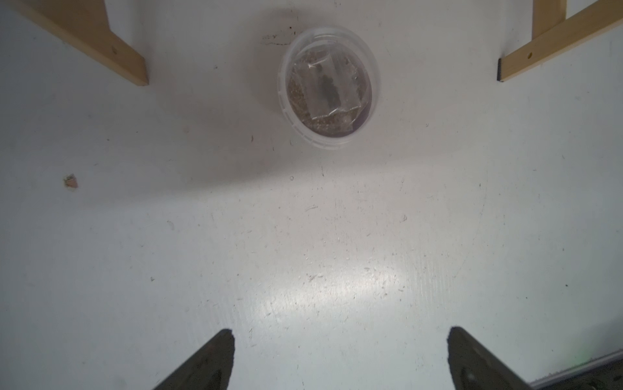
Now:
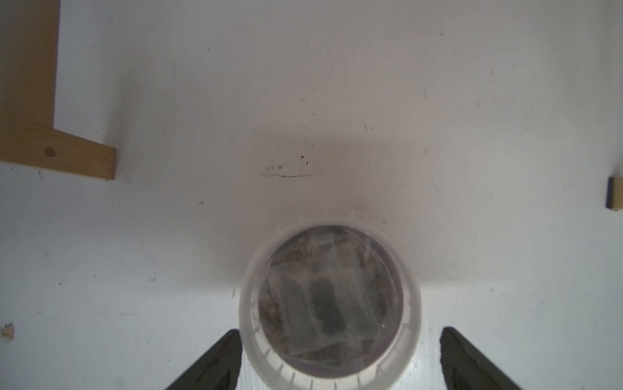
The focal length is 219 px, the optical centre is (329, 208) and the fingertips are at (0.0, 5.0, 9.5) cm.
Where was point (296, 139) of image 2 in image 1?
[283, 12]
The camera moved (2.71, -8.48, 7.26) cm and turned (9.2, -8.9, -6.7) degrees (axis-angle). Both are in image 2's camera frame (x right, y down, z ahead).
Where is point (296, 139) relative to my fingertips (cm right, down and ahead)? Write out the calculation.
Same point in image 1: (283, 12)
Lens distortion: small, but non-square pixels can throw off triangulation
Depth by eye ≈ 13.9 cm
Right of the camera ≈ -2.1 cm
Down from the camera ≈ -4.1 cm
From the fingertips = (right, down, depth) - fingertips = (-2.1, -4.1, 13.9) - (0.0, 5.0, 9.5) = (-2.1, -9.1, 4.4) cm
Between the fingers? no
